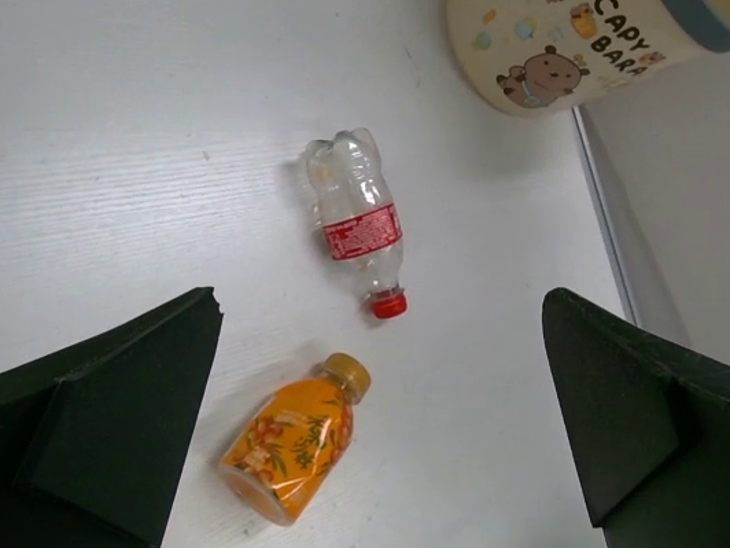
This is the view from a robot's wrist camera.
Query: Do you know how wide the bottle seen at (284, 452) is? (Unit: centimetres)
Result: 6.1 centimetres.
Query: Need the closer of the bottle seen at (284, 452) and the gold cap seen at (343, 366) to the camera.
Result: The bottle.
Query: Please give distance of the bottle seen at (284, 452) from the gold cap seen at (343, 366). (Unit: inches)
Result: 3.0 inches.
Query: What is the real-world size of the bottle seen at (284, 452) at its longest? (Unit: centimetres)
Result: 11.9 centimetres.
